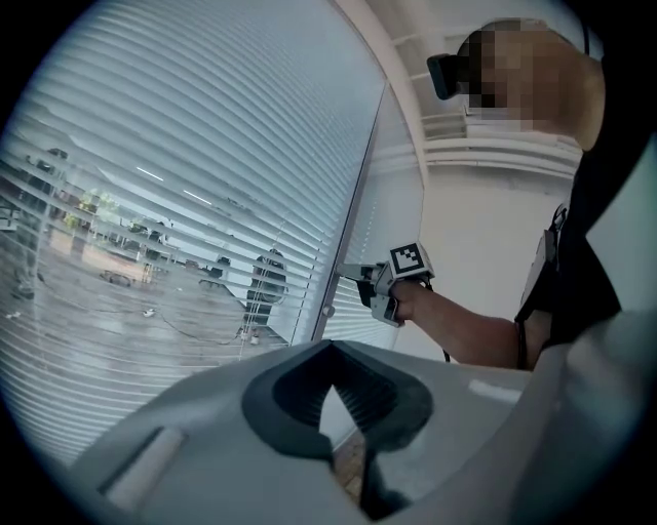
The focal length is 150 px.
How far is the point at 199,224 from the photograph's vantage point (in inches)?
7.22

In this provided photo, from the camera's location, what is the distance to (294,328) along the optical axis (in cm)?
34.2

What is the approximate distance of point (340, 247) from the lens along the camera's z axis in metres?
0.41

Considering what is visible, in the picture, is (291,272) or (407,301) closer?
(407,301)

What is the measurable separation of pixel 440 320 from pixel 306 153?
0.44m

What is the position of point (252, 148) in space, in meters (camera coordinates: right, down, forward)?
(-0.135, -0.198, 0.218)

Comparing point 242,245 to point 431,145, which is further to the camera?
point 431,145

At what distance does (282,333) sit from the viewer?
1.053ft

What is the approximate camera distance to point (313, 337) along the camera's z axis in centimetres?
36.9

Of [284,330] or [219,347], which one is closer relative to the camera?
[219,347]

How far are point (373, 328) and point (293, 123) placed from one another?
836mm

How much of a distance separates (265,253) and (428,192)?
1.83 m

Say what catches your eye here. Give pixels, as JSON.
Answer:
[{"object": "plain white wall", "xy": [481, 235]}, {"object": "thin cord", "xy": [253, 301]}, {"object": "blinds", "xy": [155, 205]}]

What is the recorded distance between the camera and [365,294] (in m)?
0.35

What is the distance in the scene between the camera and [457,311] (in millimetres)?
227

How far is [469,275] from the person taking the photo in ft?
3.40

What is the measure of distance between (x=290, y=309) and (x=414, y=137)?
1.52m

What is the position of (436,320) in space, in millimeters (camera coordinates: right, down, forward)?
(192, 106, 236)
